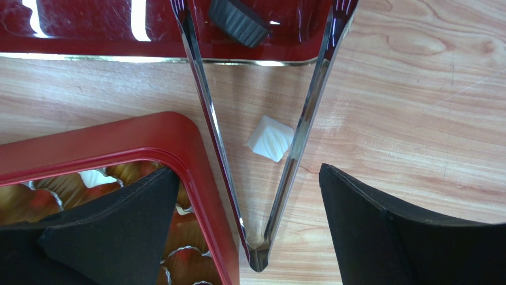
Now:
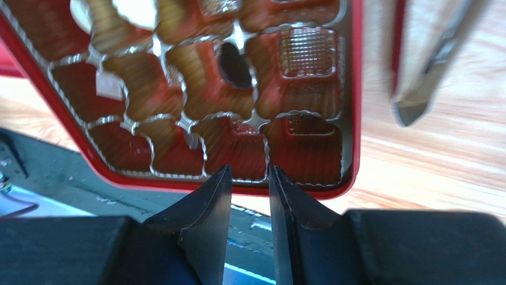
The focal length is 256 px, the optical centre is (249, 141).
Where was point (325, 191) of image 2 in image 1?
out of view
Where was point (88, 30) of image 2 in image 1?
hidden
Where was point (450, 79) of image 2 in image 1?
[279, 236]
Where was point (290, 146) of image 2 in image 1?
out of view
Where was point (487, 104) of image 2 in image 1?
[300, 244]
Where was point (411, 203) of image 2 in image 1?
out of view
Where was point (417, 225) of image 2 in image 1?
on the gripper
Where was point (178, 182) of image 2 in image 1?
out of view
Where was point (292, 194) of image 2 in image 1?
on the gripper
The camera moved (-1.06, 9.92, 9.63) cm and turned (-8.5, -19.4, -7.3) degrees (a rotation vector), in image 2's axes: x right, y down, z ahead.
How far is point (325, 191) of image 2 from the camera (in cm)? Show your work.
Match in image 1: out of view, so can't triangulate
Depth by eye ≈ 14.0 cm
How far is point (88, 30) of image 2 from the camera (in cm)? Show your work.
Match in image 1: hidden, so can't triangulate
Depth by eye ≈ 15.4 cm
